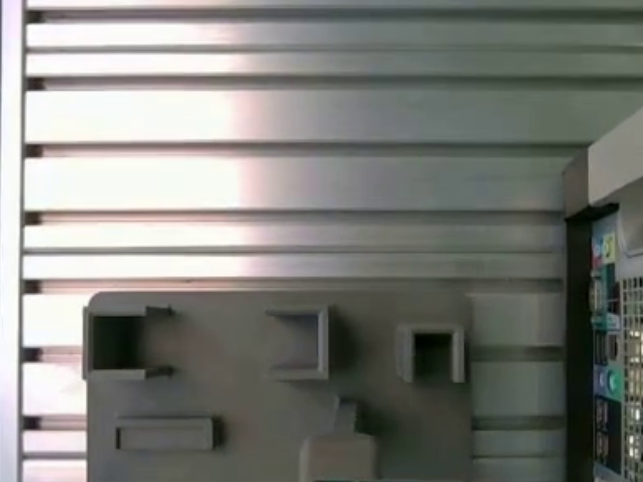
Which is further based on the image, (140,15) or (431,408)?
(140,15)

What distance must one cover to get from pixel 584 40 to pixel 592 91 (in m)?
0.031

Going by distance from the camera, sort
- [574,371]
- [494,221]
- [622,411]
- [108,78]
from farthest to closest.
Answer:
1. [108,78]
2. [494,221]
3. [574,371]
4. [622,411]

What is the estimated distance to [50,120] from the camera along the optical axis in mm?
403

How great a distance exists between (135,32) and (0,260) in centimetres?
15.5

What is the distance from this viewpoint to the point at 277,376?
331 mm

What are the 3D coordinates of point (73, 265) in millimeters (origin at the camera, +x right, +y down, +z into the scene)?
(-144, 15, 392)

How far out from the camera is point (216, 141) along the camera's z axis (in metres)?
0.395

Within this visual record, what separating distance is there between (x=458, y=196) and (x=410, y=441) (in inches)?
5.64

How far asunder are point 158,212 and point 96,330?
8.2cm

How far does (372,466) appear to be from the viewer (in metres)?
0.226

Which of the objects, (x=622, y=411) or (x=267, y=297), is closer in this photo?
(x=622, y=411)

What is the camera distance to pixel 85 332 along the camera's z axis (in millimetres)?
338

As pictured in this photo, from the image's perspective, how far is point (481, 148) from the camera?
15.10 inches

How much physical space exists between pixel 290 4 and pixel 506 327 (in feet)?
0.742

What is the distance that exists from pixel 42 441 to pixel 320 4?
0.301 metres

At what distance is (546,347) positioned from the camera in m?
0.368

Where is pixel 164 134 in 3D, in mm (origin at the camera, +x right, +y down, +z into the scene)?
(-90, -61, 397)

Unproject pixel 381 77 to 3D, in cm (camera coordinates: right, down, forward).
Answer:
(3.6, -9.5, 39.2)

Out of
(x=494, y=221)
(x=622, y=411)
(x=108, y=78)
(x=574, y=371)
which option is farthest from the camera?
(x=108, y=78)

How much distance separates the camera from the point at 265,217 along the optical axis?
388 millimetres

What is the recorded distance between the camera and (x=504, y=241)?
376 millimetres
